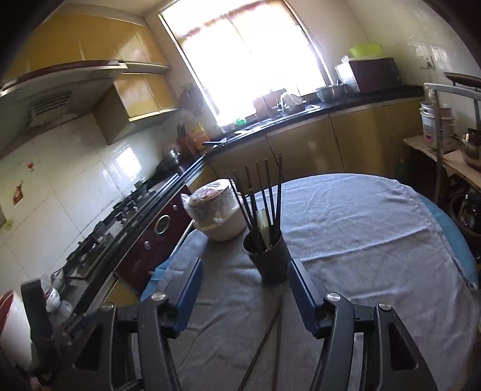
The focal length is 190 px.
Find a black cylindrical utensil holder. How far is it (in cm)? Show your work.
Pixel: (271, 263)
Edges: (253, 262), (287, 248)
Apparent size = √((287 - 253)² + (262 - 248)²) = 37 px
Actual size ≈ 7.0 cm
Depth = focal length × actual size / apparent size = 190 × 7.0 / 37 = 35.9 cm
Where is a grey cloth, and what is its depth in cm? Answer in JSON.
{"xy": [363, 234], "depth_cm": 34.9}
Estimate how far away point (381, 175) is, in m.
1.038
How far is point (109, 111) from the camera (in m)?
0.890
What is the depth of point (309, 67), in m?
1.230
